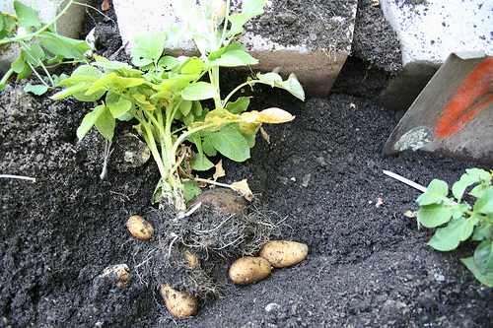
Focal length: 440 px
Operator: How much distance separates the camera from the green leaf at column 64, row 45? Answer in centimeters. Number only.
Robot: 67.6
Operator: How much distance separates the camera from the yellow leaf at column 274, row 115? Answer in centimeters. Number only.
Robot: 64.3
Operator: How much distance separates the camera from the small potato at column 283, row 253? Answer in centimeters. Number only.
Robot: 67.5
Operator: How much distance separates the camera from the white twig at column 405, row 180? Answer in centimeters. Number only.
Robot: 73.3
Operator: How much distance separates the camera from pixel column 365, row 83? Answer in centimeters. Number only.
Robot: 83.4
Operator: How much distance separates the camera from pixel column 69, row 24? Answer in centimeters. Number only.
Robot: 80.0
